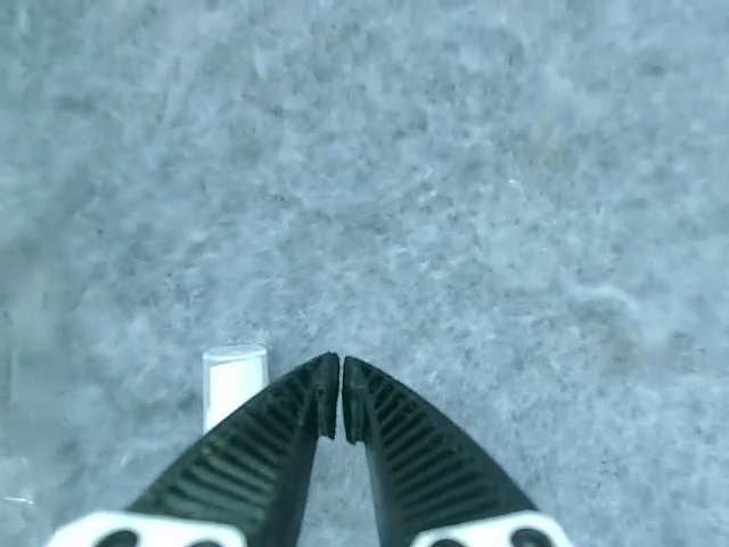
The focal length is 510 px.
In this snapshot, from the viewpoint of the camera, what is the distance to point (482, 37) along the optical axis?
133 millimetres

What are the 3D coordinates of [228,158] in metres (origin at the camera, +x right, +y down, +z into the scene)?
(-0.041, -0.032, 0.143)

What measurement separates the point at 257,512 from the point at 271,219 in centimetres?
8.3

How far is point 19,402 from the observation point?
15.8cm

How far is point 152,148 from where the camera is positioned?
14.4cm

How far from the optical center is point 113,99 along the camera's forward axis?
14.4 cm

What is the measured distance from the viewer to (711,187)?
0.13 m

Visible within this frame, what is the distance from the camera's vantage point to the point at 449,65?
134 millimetres

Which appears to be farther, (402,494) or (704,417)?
(704,417)

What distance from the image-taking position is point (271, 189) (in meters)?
0.14

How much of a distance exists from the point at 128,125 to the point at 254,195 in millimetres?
40

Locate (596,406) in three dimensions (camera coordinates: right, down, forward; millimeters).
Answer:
(60, 36, 142)

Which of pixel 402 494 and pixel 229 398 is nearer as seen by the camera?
pixel 402 494

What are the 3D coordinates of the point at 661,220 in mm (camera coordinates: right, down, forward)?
(74, -14, 134)

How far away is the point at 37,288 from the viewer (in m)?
0.15

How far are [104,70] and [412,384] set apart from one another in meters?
0.12

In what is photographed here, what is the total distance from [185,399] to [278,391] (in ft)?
0.18

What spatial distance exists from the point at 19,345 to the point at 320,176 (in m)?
0.11

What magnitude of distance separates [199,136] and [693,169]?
13.1 cm

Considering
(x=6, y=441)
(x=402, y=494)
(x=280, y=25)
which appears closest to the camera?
(x=402, y=494)

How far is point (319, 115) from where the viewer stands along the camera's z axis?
0.14 m

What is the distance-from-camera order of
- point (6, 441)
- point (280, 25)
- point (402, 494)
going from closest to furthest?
point (402, 494), point (280, 25), point (6, 441)
